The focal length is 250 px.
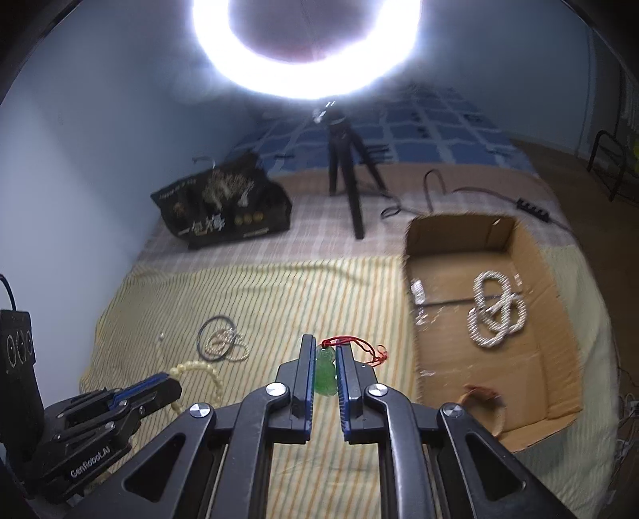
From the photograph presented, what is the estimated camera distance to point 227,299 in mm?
355

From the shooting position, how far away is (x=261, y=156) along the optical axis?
69.1cm

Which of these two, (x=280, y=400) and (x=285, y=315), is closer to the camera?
(x=280, y=400)

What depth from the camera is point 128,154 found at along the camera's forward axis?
1.418 feet

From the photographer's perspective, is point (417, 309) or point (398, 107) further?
point (398, 107)

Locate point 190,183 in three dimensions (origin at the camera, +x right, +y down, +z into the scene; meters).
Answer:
(-0.217, -0.157, 0.346)

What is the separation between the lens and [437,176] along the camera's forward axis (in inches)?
16.52

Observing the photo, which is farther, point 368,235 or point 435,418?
point 368,235

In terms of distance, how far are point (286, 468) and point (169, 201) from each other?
1.489 ft

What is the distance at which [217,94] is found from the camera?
708 mm

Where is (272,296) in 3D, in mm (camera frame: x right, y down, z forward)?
(-67, 26, 337)

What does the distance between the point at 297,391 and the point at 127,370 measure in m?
0.431

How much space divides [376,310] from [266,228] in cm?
23.4

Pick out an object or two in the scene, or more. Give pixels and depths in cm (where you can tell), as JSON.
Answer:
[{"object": "cardboard box", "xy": [559, 359]}, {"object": "glossy green pendant", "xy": [325, 371], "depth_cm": 12.2}]

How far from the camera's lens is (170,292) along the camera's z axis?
1.288ft

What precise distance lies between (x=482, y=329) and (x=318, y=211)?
324 mm

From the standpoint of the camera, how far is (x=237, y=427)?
0.060 m

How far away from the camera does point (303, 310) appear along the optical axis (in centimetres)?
31.3
